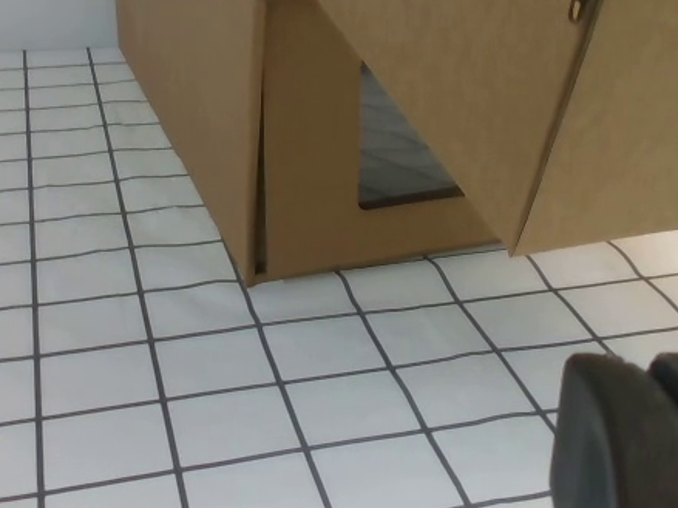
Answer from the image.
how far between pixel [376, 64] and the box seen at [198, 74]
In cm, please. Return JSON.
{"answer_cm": 18.8}

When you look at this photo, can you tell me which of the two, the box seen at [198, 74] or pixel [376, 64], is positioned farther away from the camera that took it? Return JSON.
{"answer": "box seen at [198, 74]"}

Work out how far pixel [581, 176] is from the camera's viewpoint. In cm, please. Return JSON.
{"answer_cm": 24.2}

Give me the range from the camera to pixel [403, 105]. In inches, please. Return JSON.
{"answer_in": 11.9}

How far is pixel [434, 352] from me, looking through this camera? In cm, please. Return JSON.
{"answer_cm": 41.0}

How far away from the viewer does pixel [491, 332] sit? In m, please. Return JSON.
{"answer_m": 0.426}

